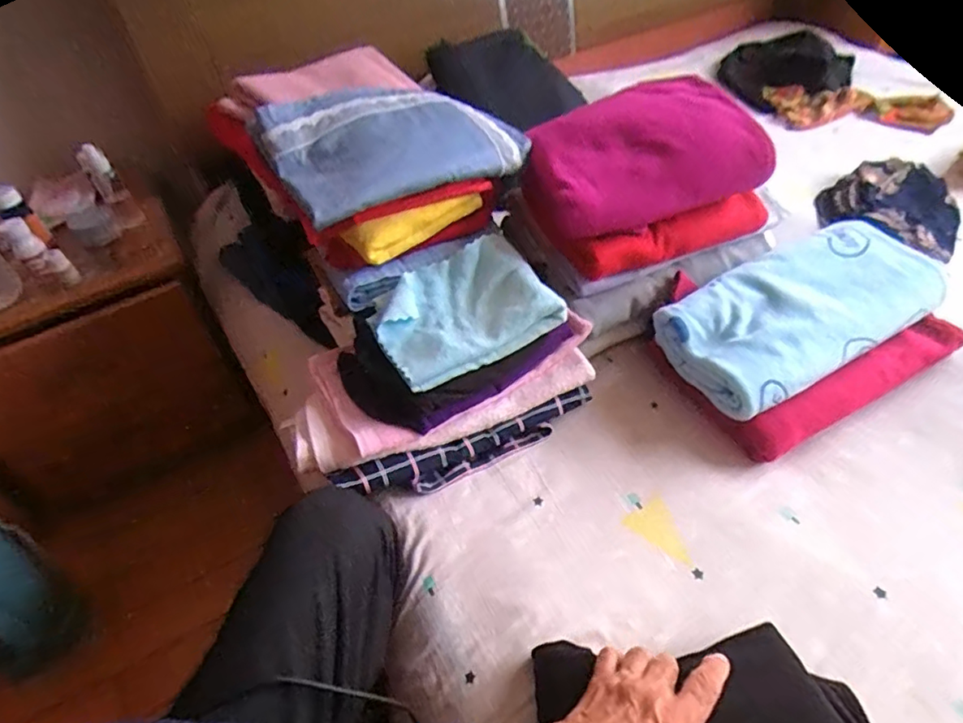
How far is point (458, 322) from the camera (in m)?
0.64
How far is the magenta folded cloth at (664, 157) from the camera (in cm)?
70.5
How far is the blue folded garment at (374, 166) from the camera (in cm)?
70.2
